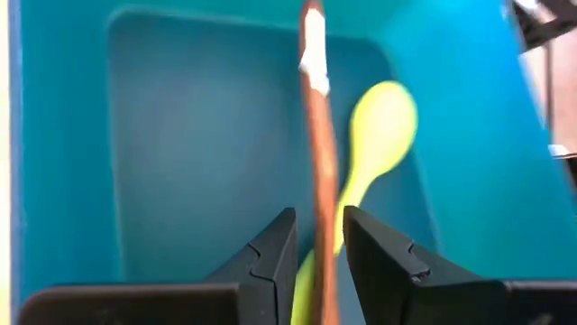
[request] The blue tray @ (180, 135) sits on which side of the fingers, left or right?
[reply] left
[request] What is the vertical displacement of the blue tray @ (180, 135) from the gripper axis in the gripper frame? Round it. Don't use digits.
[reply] up by two centimetres
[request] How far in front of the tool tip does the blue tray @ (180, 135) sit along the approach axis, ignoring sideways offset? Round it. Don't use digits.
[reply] three centimetres
